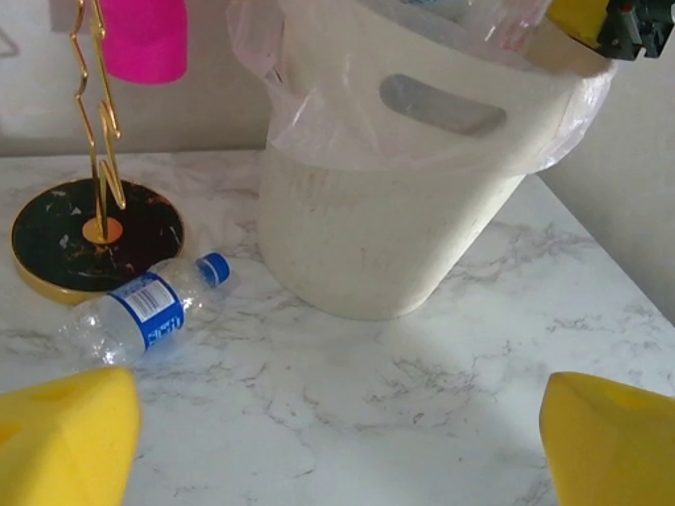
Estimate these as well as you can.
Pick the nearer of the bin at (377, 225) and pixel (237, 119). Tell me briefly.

The bin at (377, 225).

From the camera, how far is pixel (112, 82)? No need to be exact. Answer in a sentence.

It's 554 millimeters away.

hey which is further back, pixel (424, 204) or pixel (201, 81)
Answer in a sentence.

It would be pixel (201, 81).

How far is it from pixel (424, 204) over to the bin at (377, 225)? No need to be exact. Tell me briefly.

About 47 millimeters, straight-line.

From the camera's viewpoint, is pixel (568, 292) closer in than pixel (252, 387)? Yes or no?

No

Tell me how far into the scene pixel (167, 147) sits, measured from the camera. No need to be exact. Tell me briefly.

Roughly 643 millimeters.

